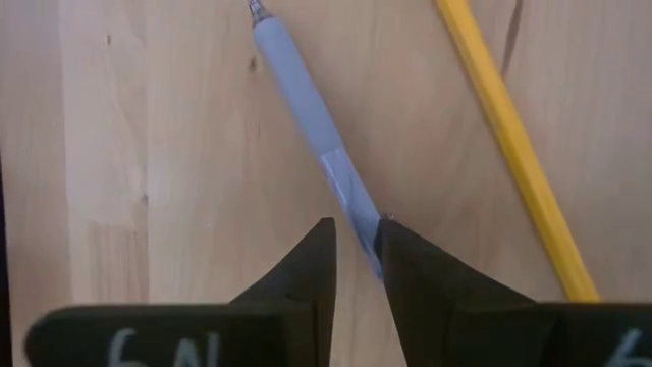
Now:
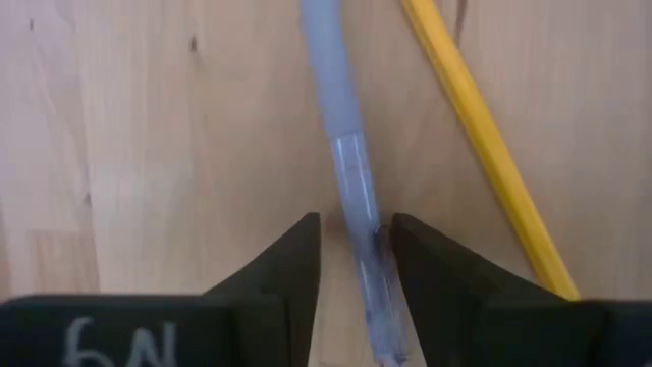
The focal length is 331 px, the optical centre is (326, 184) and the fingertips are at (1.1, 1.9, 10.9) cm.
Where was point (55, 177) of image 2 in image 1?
[119, 177]
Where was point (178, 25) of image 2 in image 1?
[240, 47]
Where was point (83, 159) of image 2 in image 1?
[145, 162]
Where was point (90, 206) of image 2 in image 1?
[146, 204]
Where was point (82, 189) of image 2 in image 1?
[139, 188]
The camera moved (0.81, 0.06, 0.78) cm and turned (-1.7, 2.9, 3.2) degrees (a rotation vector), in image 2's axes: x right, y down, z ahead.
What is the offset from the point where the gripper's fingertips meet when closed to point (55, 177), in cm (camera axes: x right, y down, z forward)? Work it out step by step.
In image 1: (119, 177)
Lens distortion: small
Corrected for the turn = (119, 177) rotated by (1.7, -2.9, -3.2) degrees = (94, 179)
Shift in x = 94 − 55 = 39 px
Pixels from centre = 94 − 326 = -232 px
Depth = (focal length × move right − pixels from centre × move ahead) ÷ shift = (331 × 0.81 − (-232) × 0.78) ÷ 39 = (268.11 − (-180.96)) ÷ 39 = 449.07 ÷ 39 = 11.5 cm
Right of the camera = (x − centre x) × depth ÷ focal length = (55 − 326) × 11.5 ÷ 331 = -9.4 cm
Down from the camera = (y − centre y) × depth ÷ focal length = (177 − 184) × 11.5 ÷ 331 = -0.2 cm
From the fingertips = (right, down, depth) − fingertips = (-9.4, -0.2, 11.5) − (1.1, 1.9, 10.9) = (-10.5, -2.1, 0.6) cm
Between the fingers? no
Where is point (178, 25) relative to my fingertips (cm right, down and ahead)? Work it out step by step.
In image 1: (240, 47)
Lens distortion: small
Corrected for the turn = (240, 47) rotated by (1.7, -2.9, -3.2) degrees = (213, 39)
Shift in x = 213 − 178 = 35 px
Pixels from centre = 213 − 326 = -113 px
Depth = (focal length × move right − pixels from centre × move ahead) ÷ shift = (331 × 0.81 − (-113) × 0.78) ÷ 35 = (268.11 − (-88.14)) ÷ 35 = 356.25 ÷ 35 = 10.2 cm
Right of the camera = (x − centre x) × depth ÷ focal length = (178 − 326) × 10.2 ÷ 331 = -4.6 cm
Down from the camera = (y − centre y) × depth ÷ focal length = (25 − 184) × 10.2 ÷ 331 = -4.9 cm
From the fingertips = (right, down, depth) − fingertips = (-4.6, -4.9, 10.2) − (1.1, 1.9, 10.9) = (-5.7, -6.8, -0.7) cm
Between the fingers? no
